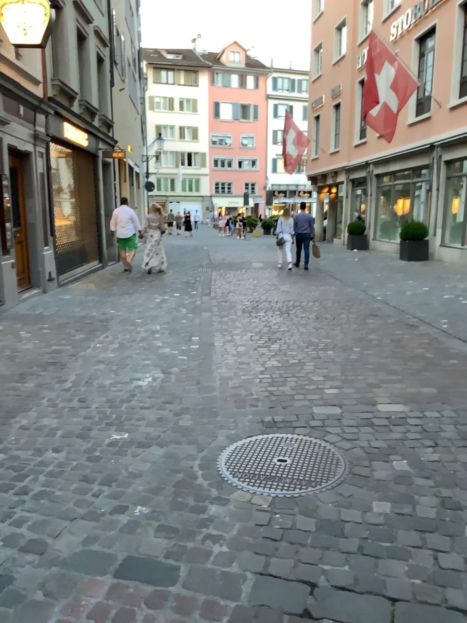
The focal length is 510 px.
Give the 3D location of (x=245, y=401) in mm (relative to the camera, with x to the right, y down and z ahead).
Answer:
(98, 721, 3826)

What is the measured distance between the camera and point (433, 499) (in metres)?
2.45

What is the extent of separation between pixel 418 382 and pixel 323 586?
259 cm

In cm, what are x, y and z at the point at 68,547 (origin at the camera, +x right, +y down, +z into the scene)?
(-68, 101, 213)

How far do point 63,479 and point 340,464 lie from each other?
1469 millimetres

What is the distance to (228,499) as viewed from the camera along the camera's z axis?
248 cm

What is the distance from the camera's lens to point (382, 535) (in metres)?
2.17

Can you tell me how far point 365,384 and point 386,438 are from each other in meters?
1.00

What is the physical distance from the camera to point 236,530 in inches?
87.4

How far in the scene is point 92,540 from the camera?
2.18 m

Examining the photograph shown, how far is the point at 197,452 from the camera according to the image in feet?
9.82

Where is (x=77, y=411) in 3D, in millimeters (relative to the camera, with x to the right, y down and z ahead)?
(-1071, 738, 3561)

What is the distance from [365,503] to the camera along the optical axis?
95.1 inches

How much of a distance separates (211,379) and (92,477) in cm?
177

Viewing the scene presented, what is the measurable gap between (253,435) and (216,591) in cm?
140

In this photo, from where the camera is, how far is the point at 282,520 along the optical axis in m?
2.29

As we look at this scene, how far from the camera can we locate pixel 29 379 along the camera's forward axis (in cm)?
421
